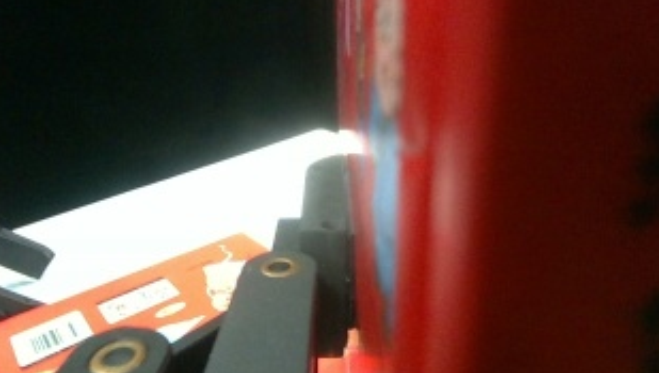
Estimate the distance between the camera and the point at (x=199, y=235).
39.1 cm

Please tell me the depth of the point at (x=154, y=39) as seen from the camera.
115.2 cm

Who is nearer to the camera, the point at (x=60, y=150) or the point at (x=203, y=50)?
The point at (x=60, y=150)

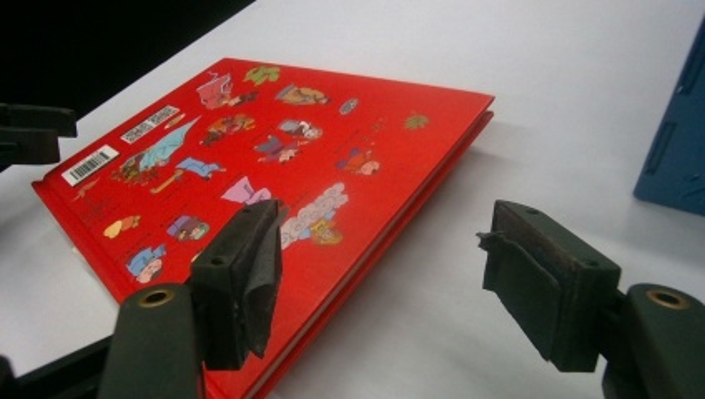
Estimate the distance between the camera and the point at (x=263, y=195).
18.1 cm

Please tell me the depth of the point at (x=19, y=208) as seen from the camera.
29.1 cm

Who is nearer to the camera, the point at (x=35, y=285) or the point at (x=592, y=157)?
The point at (x=592, y=157)

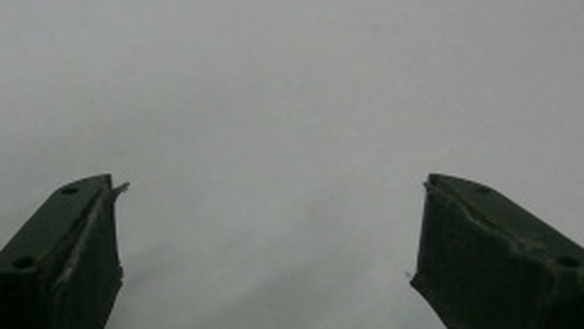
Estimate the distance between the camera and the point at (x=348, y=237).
14.1 cm

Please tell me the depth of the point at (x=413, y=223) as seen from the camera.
15.1 cm

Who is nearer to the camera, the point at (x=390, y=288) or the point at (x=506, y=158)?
The point at (x=390, y=288)

